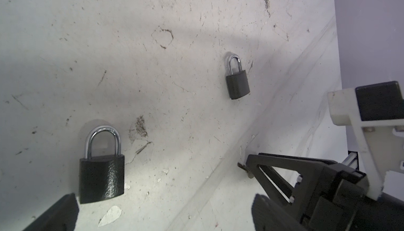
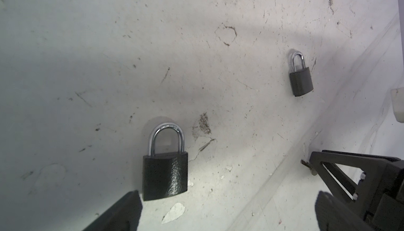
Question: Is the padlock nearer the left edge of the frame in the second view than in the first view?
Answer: no

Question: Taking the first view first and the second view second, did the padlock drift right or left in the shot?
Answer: right

